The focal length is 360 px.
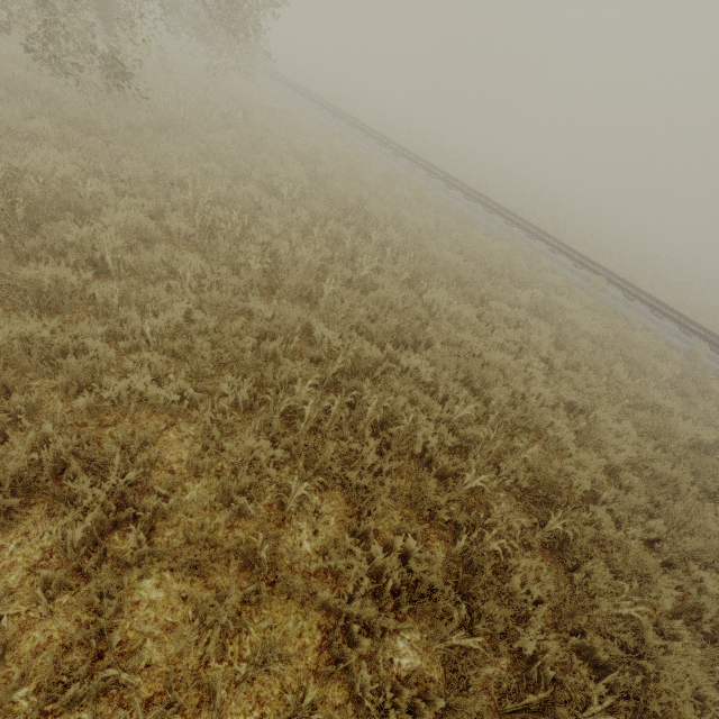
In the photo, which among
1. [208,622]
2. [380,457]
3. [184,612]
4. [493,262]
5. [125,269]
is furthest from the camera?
[493,262]

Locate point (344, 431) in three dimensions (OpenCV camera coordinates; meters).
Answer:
(-0.18, 0.88, 4.36)

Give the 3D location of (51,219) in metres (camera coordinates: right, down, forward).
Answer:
(-4.49, -2.03, 5.23)

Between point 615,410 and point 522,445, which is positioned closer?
point 522,445

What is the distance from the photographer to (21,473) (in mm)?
2705

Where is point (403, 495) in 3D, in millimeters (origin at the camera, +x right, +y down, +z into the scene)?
(531, 1633, 4301)

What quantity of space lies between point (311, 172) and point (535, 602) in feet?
42.3

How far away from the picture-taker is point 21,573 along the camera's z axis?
2592 mm

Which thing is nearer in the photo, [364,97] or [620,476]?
[620,476]

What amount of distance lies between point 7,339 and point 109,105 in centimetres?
824

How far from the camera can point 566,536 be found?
4.28m

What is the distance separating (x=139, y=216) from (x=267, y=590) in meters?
5.46

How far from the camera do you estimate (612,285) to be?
14.1 m

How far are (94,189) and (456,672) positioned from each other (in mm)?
7678

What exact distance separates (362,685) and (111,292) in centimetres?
491

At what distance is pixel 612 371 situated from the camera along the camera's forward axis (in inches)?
346

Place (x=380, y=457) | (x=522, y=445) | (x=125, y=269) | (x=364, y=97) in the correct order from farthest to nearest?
(x=364, y=97), (x=125, y=269), (x=522, y=445), (x=380, y=457)

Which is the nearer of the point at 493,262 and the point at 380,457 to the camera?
the point at 380,457

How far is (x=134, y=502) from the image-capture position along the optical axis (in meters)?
2.96

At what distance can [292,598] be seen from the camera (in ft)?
10.00

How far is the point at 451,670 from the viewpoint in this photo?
3.17 m
